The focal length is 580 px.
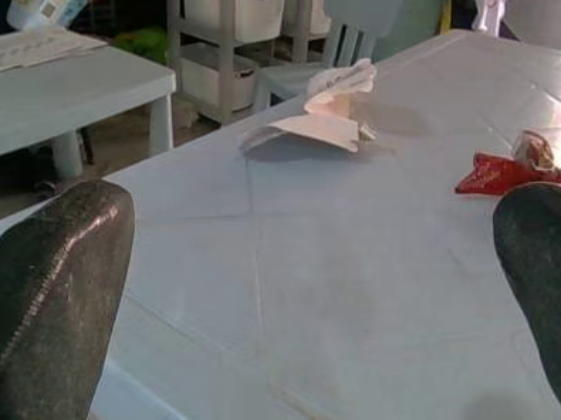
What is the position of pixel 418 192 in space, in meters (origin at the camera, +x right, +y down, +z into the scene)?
(0.090, -0.012, 0.381)

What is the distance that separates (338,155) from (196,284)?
0.582 feet

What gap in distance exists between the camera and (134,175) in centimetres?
35.9

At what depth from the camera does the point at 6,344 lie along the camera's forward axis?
0.199ft

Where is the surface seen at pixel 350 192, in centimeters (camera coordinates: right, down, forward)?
(4.4, -1.2, 37.2)

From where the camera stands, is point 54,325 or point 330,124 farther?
point 330,124

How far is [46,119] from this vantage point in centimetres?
104.1

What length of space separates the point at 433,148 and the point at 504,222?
1.176 ft

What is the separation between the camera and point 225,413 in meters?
0.223

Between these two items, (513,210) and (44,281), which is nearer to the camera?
(44,281)

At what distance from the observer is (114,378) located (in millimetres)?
235

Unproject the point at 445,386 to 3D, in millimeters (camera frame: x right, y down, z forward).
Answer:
(67, 71, 241)

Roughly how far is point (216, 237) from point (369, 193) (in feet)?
0.371

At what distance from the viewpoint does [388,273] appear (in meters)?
0.304

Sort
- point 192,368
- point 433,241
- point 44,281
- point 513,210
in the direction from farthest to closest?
point 433,241, point 192,368, point 513,210, point 44,281

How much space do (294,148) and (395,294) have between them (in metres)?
0.164

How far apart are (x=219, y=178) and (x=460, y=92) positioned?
0.318 meters

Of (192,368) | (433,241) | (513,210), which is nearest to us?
(513,210)

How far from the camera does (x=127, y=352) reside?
9.51 inches

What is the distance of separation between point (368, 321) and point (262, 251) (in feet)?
0.227

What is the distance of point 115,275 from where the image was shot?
0.094 metres

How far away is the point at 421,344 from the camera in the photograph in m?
0.261

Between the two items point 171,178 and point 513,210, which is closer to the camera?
point 513,210
